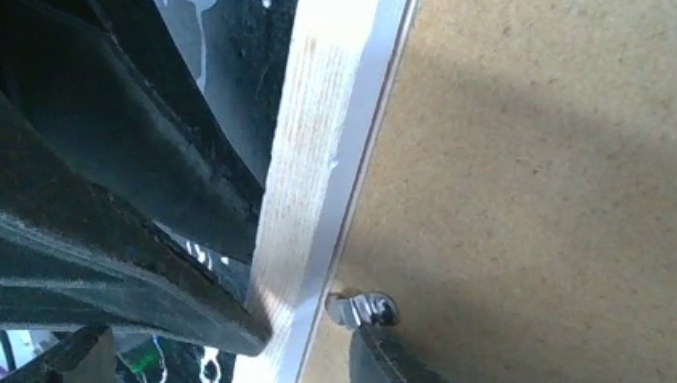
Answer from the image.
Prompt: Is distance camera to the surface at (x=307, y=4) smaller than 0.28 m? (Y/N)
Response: Y

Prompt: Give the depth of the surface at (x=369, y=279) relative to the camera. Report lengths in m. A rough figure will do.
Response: Along the camera's viewing axis, the surface at (x=369, y=279) is 0.14 m out.

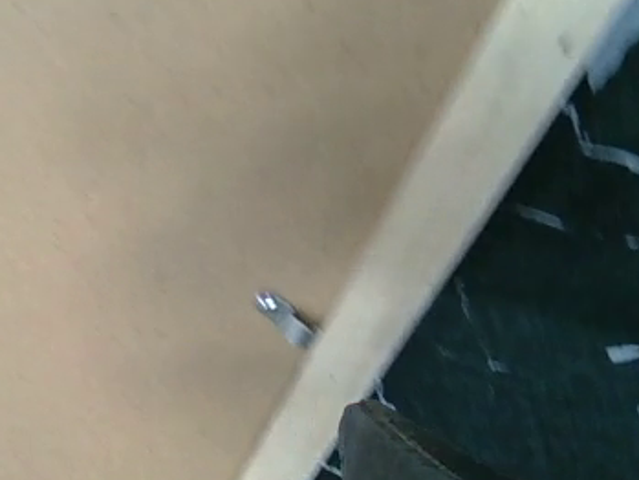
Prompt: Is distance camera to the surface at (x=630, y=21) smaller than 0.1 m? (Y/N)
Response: N

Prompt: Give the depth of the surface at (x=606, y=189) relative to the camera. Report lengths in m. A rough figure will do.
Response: Along the camera's viewing axis, the surface at (x=606, y=189) is 0.16 m out.

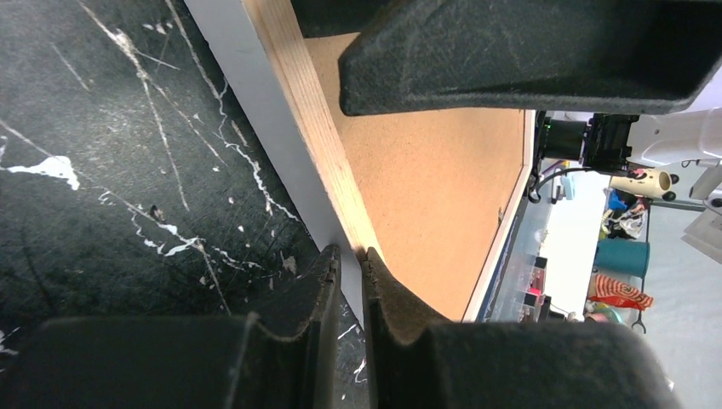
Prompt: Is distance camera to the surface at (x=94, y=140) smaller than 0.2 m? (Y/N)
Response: Y

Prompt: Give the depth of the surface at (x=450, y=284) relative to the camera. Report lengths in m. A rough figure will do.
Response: Along the camera's viewing axis, the surface at (x=450, y=284) is 0.30 m out.

